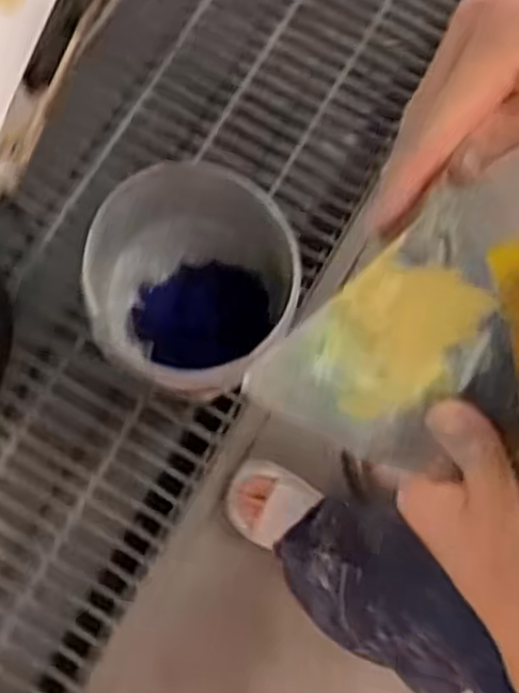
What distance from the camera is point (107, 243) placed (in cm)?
111.4

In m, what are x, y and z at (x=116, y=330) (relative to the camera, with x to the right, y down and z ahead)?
(-0.227, -0.026, 1.303)

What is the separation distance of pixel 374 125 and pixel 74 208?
21.86 inches

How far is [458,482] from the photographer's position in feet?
1.271

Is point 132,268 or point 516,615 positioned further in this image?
point 132,268

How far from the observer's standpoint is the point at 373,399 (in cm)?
36.6

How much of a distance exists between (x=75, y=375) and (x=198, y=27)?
66.6cm

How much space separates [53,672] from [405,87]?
3.761 ft

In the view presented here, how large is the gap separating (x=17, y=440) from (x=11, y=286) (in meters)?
0.258

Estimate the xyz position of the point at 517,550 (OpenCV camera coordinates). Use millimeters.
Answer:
(111, 87, 377)

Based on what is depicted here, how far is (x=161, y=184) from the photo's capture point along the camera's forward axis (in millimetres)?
1124

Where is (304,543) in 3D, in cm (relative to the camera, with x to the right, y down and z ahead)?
(4.4, 19.6, 85.9)

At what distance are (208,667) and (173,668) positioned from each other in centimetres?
5.3

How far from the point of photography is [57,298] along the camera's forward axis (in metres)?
1.390

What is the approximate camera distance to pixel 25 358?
4.482 feet

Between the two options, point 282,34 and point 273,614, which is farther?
point 282,34

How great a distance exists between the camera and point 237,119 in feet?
4.721

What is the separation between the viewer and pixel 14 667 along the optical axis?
4.224 ft

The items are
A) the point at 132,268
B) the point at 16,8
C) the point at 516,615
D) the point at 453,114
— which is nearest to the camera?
the point at 453,114

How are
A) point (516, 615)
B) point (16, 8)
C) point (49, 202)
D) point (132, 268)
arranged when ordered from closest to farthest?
point (516, 615)
point (16, 8)
point (132, 268)
point (49, 202)

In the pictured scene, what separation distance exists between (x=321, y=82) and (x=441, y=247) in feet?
3.927

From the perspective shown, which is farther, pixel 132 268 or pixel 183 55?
pixel 183 55

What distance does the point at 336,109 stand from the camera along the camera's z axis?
1.462m
